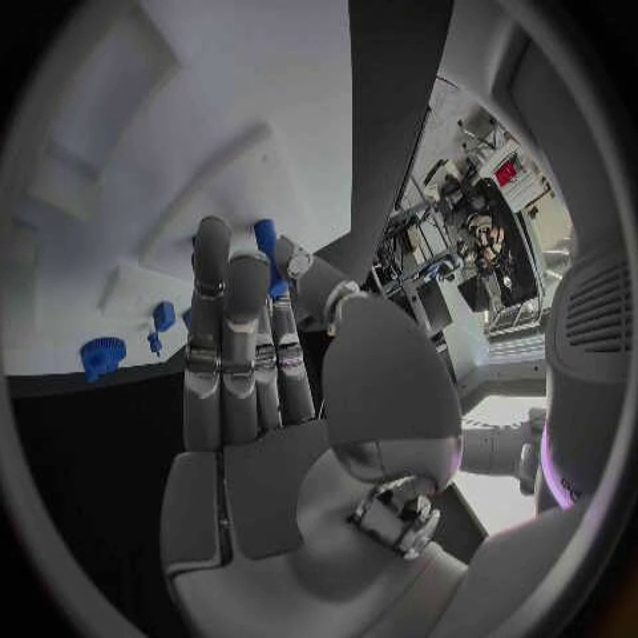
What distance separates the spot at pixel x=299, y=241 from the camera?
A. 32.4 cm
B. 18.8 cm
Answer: B
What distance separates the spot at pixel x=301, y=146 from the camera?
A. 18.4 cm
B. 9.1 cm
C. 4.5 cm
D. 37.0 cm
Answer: B
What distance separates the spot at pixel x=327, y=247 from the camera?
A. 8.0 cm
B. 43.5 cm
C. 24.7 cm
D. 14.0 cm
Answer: C
